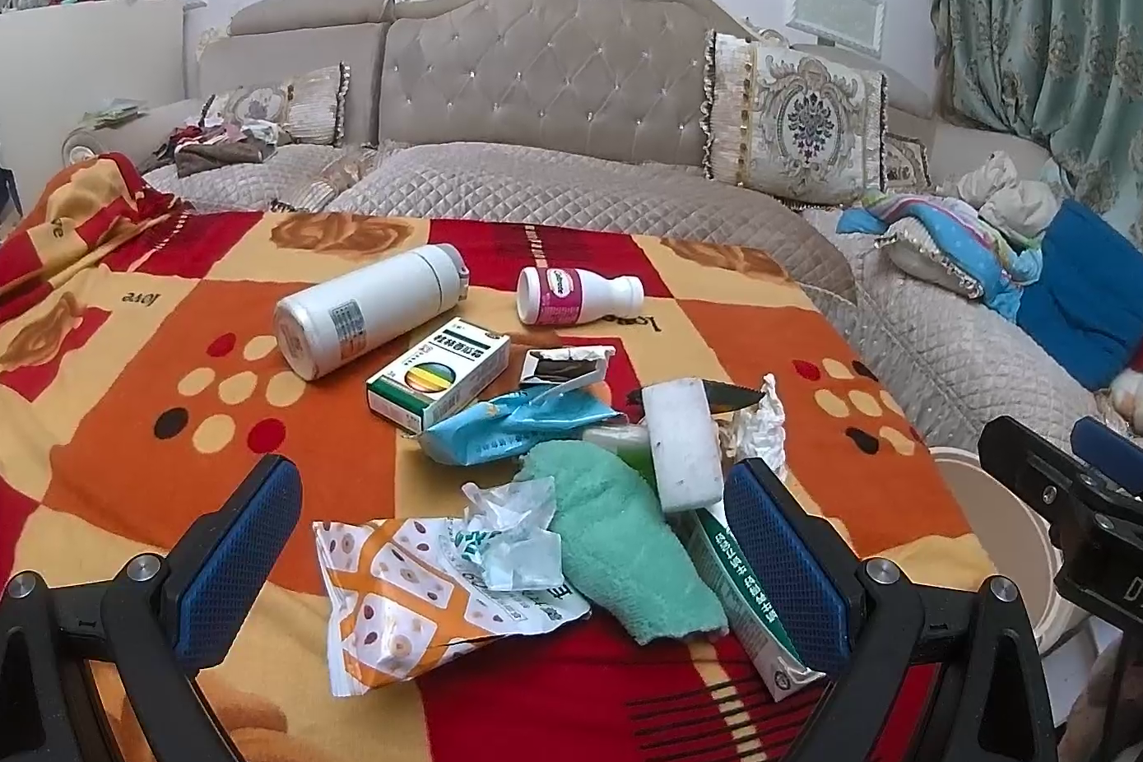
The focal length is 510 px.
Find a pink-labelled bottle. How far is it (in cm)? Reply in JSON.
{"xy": [578, 295], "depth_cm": 42.7}
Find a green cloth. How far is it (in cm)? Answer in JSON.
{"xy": [620, 536], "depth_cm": 20.8}
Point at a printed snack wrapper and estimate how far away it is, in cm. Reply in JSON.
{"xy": [422, 594], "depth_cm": 16.7}
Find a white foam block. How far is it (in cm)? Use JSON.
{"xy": [681, 446], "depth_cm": 21.0}
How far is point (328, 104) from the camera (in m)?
1.553
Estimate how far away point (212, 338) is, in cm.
39.2
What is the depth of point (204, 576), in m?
0.065
